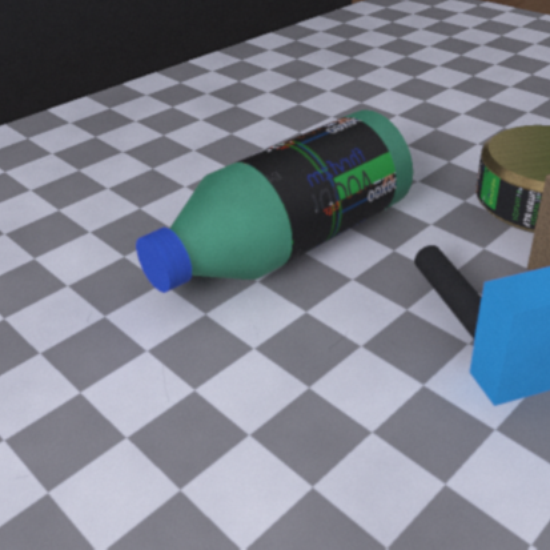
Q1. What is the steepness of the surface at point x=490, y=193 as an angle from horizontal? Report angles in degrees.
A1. 90

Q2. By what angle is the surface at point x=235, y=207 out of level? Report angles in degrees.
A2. 43

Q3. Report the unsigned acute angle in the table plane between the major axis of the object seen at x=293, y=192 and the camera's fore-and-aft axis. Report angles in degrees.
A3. 51

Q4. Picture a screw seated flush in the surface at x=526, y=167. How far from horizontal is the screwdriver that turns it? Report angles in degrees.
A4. 90

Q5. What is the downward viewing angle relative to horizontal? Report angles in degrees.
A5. 38

